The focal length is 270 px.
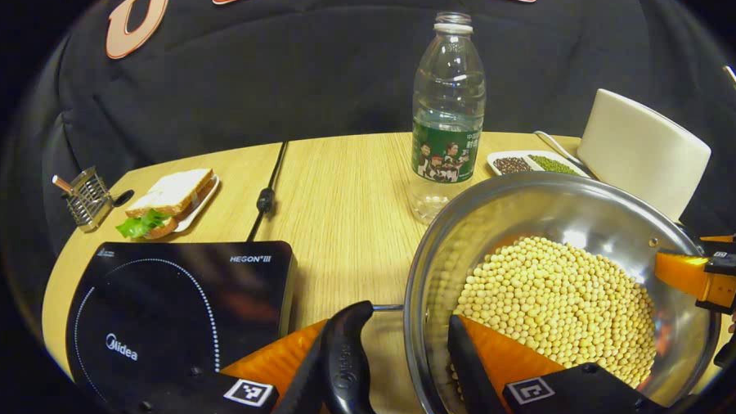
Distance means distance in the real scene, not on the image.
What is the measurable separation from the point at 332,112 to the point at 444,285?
0.462 metres

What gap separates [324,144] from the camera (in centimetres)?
45.2

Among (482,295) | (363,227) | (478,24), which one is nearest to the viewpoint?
(482,295)

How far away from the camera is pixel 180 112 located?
1.510ft

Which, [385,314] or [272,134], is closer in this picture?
[385,314]

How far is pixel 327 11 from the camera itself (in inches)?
13.77

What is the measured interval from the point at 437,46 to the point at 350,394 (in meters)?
0.260

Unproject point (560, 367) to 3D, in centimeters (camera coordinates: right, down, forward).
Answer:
(7.8, 7.7, 6.6)

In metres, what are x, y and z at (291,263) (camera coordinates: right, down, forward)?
(-0.057, 0.046, 0.183)

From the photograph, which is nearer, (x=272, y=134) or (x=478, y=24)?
(x=478, y=24)

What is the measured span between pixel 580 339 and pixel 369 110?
53.8cm

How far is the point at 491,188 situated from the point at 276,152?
382mm

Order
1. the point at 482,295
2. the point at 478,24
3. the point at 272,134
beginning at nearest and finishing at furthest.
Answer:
the point at 482,295
the point at 478,24
the point at 272,134

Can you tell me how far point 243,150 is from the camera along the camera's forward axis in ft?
1.546

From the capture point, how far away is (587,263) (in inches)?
6.81

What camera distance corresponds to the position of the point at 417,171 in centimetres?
24.3

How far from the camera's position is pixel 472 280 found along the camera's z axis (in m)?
0.182

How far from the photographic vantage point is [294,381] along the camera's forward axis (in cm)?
7.9

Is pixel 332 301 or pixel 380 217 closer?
pixel 332 301

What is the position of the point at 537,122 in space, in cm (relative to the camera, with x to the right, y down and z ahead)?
(40.7, -23.5, 50.5)

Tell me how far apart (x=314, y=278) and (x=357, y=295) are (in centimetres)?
4.5

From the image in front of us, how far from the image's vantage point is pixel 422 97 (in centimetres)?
19.9

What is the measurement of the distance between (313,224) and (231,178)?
20.0 cm
